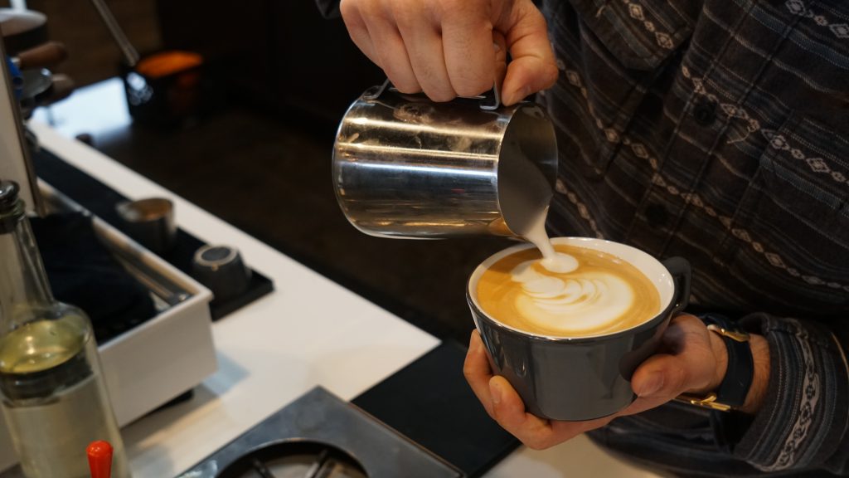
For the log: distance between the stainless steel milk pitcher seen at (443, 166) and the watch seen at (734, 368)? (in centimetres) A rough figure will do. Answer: Approx. 21 cm
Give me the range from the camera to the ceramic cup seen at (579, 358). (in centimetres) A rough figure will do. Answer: Approx. 64 cm
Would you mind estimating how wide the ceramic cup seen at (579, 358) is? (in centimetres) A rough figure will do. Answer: Approx. 10 cm
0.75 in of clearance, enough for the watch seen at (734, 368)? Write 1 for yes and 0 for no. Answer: 0
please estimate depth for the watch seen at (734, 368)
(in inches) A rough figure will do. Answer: Approx. 29 in
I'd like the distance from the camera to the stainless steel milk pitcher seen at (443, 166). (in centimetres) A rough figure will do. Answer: Approx. 67 cm
